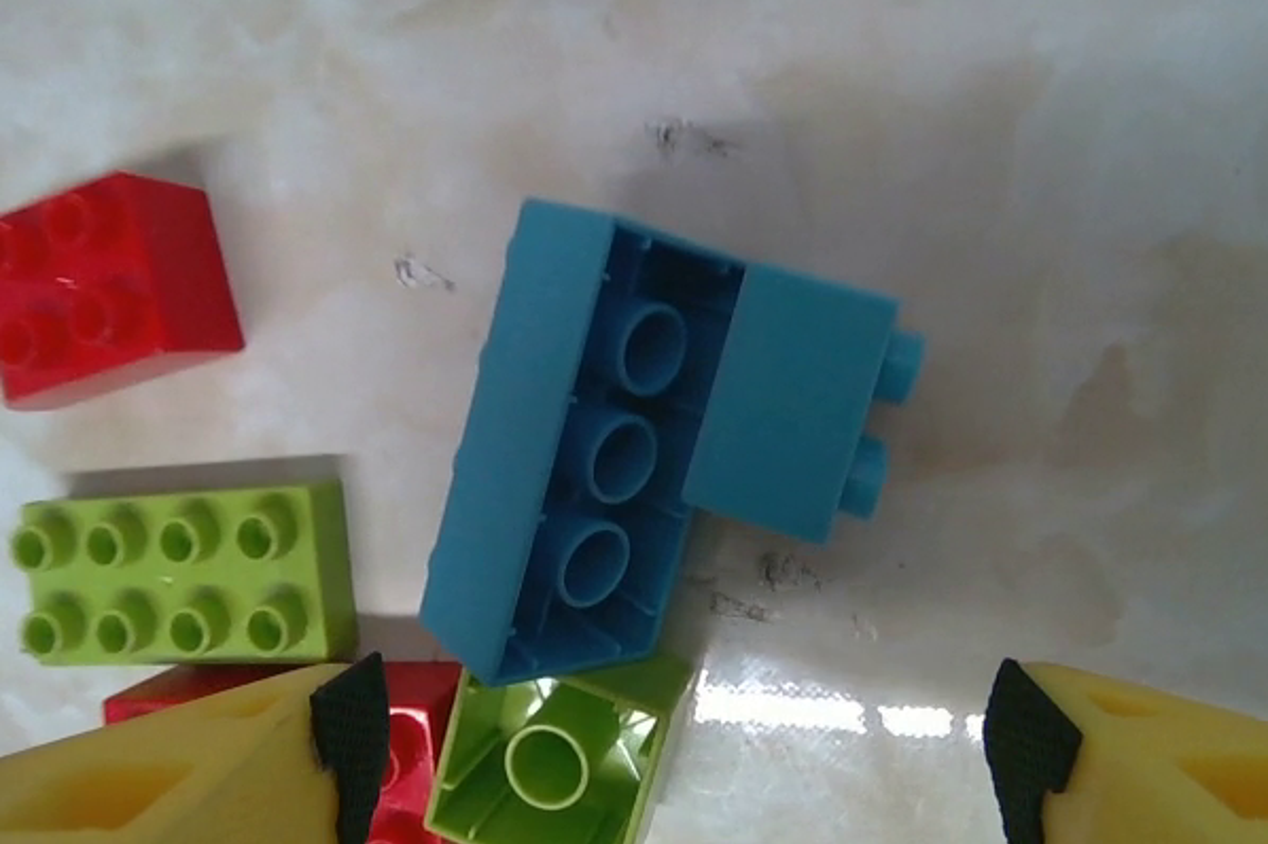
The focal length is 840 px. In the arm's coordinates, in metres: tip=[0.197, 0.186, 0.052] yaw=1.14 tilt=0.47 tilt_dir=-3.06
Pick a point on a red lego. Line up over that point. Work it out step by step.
Red lego: pixel (115, 287)
Going straight down, the gripper lands at: (748, 595)
Offset right in the picture ≈ -0.107 m
Offset up in the picture ≈ 0.051 m
Picture right, in the arm's axes = (cos(yaw), sin(yaw)) = (cos(1.14), sin(1.14)) = (0.418, 0.909)
Picture up, in the arm's axes = (-sin(yaw), cos(yaw)) = (-0.909, 0.418)
Move = offset right × picture right + offset up × picture up = -0.107 × (0.418, 0.909) + 0.051 × (-0.909, 0.418) = (-0.091, -0.076) m
Goal = tip + move = (0.197, 0.186) + (-0.091, -0.076) = (0.106, 0.110) m
Length of the move = √((-0.091)² + (-0.076)²) = 0.119 m
Lined up before the move (within 0.02 m)? 0.119 ≥ 0.02, so no
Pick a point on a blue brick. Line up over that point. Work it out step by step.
Blue brick: pixel (785, 456)
Going straight down, the gripper lands at: (748, 595)
Offset right in the picture ≈ 0.009 m
Offset up in the picture ≈ 0.026 m
Picture right, in the arm's axes = (cos(yaw), sin(yaw)) = (cos(1.14), sin(1.14)) = (0.418, 0.909)
Picture up, in the arm's axes = (-sin(yaw), cos(yaw)) = (-0.909, 0.418)
Move = offset right × picture right + offset up × picture up = 0.009 × (0.418, 0.909) + 0.026 × (-0.909, 0.418) = (-0.020, 0.019) m
Goal = tip + move = (0.197, 0.186) + (-0.020, 0.019) = (0.177, 0.205) m
Length of the move = √((-0.020)² + 0.019²) = 0.028 m
Lined up before the move (within 0.02 m)? 0.028 ≥ 0.02, so no
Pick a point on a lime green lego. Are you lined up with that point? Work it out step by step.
Lime green lego: pixel (196, 573)
Going straight down, the gripper lands at: (748, 595)
Offset right in the picture ≈ -0.099 m
Offset up in the picture ≈ 0.001 m
Picture right, in the arm's axes = (cos(yaw), sin(yaw)) = (cos(1.14), sin(1.14)) = (0.418, 0.909)
Picture up, in the arm's axes = (-sin(yaw), cos(yaw)) = (-0.909, 0.418)
Move = offset right × picture right + offset up × picture up = -0.099 × (0.418, 0.909) + 0.001 × (-0.909, 0.418) = (-0.042, -0.090) m
Goal = tip + move = (0.197, 0.186) + (-0.042, -0.090) = (0.155, 0.096) m
Length of the move = √((-0.042)² + (-0.090)²) = 0.099 m
Lined up (within 0.02 m)? 0.099 ≥ 0.02, so no
